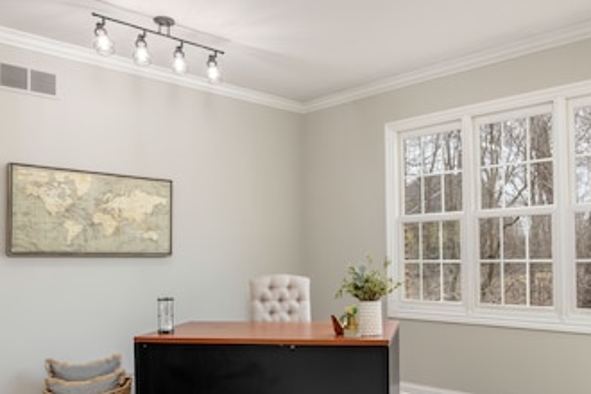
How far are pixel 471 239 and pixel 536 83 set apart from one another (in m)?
1.27

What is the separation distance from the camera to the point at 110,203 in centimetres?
443

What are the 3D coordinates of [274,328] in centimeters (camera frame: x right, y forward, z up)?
(-12, 361, -86)

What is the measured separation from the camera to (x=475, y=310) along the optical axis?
4215 mm

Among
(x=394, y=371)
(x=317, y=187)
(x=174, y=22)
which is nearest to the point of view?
(x=394, y=371)

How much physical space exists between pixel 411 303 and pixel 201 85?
103 inches

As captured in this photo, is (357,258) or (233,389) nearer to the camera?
(233,389)

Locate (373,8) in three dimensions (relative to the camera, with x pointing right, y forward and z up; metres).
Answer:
(0.51, 3.59, 1.17)

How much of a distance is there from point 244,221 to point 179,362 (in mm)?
2036

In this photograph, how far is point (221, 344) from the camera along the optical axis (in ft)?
10.9

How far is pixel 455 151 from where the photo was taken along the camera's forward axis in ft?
15.0

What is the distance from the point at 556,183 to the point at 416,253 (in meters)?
1.38

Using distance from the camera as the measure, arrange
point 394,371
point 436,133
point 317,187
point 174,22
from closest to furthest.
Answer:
point 394,371 → point 174,22 → point 436,133 → point 317,187

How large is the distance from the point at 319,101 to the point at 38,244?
2.82 meters

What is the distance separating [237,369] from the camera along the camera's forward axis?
3.30m

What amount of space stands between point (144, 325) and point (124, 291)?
12.5 inches

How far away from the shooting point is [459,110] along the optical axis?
4469 mm

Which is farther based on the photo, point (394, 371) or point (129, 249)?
point (129, 249)

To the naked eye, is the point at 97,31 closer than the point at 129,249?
Yes

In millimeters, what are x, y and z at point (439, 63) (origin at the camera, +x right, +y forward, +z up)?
(1190, 4561, 1079)

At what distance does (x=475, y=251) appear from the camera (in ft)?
14.1

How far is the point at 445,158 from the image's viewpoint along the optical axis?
15.3 feet

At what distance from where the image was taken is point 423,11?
361 centimetres
